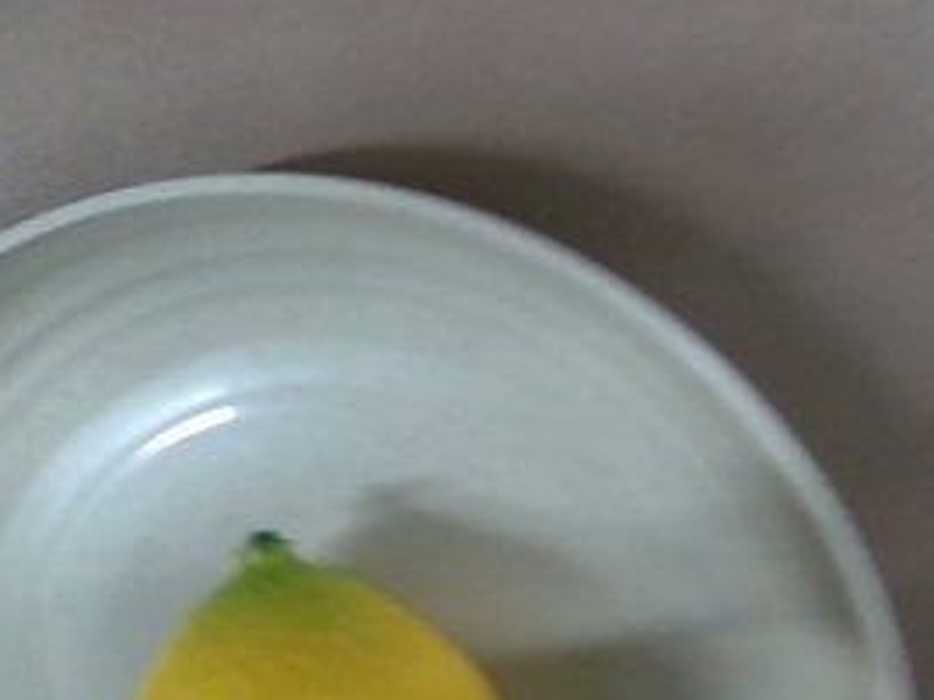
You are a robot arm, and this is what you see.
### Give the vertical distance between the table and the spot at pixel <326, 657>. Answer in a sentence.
Relative to the table, the height of the spot at pixel <326, 657> is 0.046 m.

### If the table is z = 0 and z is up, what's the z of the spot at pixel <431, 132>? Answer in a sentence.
Relative to the table, the height of the spot at pixel <431, 132> is 0.000 m.

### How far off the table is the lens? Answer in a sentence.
The camera is 0.218 m above the table.

